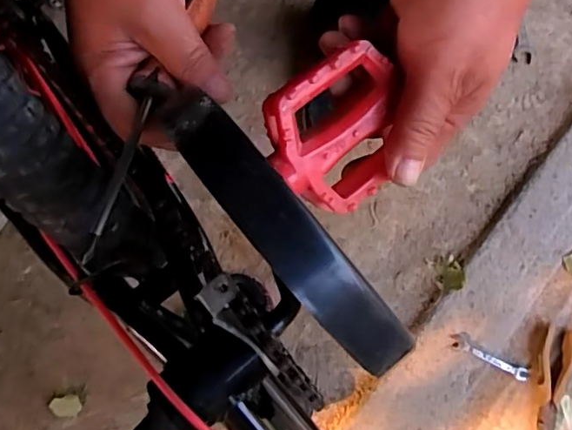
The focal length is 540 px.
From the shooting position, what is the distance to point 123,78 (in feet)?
1.00

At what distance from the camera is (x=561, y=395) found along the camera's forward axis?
2.534 feet

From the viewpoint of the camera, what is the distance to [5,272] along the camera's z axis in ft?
2.91

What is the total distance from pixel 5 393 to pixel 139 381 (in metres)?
0.20

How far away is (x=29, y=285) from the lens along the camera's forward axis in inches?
34.74

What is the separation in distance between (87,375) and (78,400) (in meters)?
0.04

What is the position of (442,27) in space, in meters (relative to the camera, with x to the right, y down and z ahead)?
(0.072, -0.087, 0.240)

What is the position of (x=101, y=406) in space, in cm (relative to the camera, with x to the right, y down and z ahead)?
(-27.3, 28.3, 85.3)

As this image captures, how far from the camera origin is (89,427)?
0.84 m

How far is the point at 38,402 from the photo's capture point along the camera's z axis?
0.86 meters

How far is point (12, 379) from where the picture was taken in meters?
0.87

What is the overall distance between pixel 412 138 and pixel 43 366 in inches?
31.20

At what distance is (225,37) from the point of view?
317 millimetres

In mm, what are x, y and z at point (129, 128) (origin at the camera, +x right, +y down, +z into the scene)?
(-85, -49, 304)

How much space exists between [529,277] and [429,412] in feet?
0.83

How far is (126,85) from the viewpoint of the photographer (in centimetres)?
30.5
